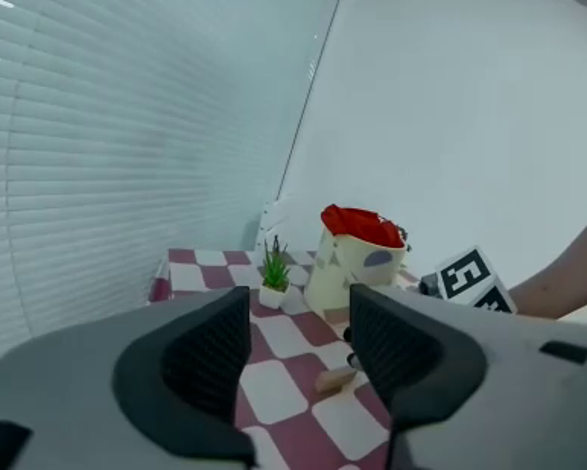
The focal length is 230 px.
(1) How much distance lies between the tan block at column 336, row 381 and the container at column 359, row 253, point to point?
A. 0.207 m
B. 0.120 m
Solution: A
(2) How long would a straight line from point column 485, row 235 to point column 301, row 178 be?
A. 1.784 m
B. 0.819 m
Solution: B
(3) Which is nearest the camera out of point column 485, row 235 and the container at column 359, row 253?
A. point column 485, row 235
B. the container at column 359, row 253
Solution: B
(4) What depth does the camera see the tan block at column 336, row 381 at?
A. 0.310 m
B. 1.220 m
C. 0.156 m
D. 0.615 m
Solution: A
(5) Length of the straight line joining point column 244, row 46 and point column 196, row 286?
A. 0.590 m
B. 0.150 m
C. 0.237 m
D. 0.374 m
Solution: A
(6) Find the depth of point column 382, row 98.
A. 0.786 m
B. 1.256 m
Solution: A
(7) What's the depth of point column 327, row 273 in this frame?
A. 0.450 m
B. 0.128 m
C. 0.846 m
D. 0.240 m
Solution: A
